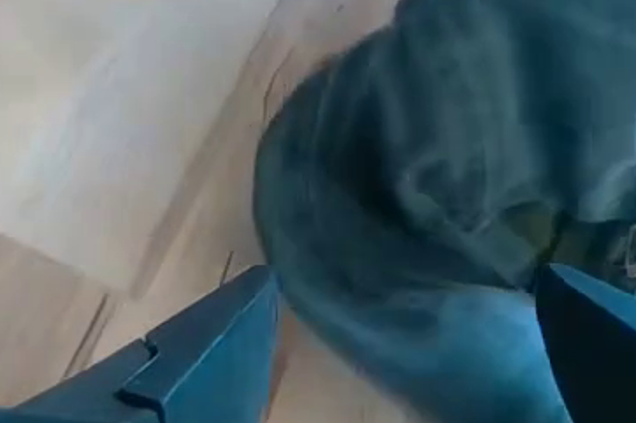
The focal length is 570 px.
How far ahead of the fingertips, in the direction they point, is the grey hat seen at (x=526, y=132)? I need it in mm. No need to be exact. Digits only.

44

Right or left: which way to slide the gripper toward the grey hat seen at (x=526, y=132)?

right

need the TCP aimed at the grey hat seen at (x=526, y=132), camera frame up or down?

up

